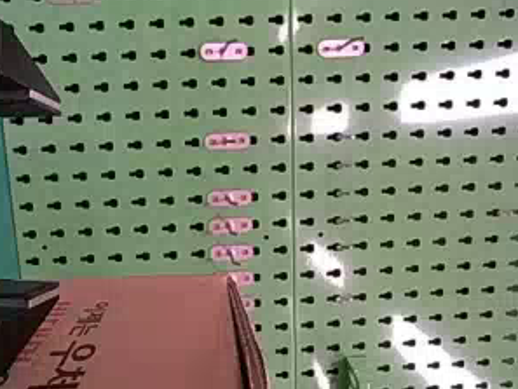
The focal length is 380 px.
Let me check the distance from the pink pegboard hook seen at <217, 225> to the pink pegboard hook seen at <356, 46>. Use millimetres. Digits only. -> 385
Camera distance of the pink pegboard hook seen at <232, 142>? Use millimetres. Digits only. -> 645
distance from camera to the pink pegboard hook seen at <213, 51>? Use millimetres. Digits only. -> 621
